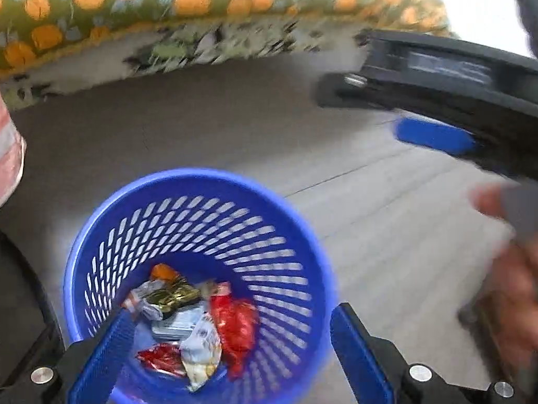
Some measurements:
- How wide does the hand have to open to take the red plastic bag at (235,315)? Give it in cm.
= 6.0
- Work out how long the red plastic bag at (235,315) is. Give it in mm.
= 118
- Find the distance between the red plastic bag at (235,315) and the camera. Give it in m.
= 0.461
